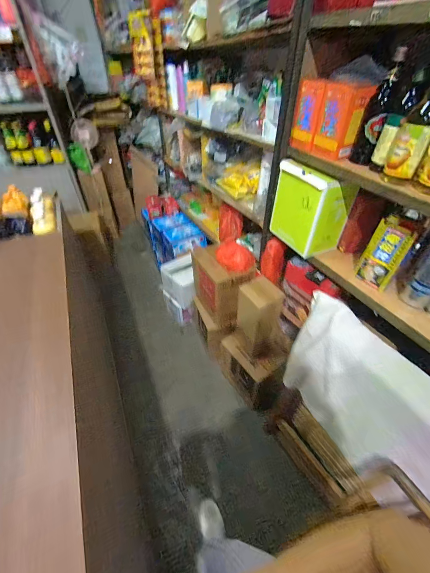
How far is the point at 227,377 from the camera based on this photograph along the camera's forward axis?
1.453 m

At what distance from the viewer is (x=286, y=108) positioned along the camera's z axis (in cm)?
84.1

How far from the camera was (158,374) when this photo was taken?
4.995ft

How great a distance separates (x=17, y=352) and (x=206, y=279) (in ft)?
2.662

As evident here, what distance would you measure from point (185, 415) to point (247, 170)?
1314mm

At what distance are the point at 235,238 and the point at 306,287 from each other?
60.1cm

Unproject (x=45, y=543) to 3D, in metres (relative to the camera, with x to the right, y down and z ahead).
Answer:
(-0.254, 0.385, 0.390)

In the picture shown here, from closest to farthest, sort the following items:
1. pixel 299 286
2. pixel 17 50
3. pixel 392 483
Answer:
pixel 392 483 → pixel 299 286 → pixel 17 50

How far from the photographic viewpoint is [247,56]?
1.417 meters

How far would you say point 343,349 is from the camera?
0.791 meters

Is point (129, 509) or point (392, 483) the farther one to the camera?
point (129, 509)

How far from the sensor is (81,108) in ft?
7.347

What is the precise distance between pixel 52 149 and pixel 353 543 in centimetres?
252.0

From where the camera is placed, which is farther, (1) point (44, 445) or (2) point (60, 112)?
(2) point (60, 112)

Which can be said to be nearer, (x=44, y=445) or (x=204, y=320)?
(x=44, y=445)

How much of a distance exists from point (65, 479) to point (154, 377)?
110.4 cm

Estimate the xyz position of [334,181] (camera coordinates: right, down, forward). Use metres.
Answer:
(0.343, -0.300, 0.747)

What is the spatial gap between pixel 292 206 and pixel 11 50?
2054 mm

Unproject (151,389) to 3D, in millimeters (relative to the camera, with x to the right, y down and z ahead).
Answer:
(-363, 588, 1493)

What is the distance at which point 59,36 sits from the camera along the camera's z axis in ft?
5.654

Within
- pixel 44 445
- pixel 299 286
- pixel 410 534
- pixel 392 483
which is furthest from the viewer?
pixel 299 286

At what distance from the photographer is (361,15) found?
58.8 centimetres

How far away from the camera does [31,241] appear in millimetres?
1185
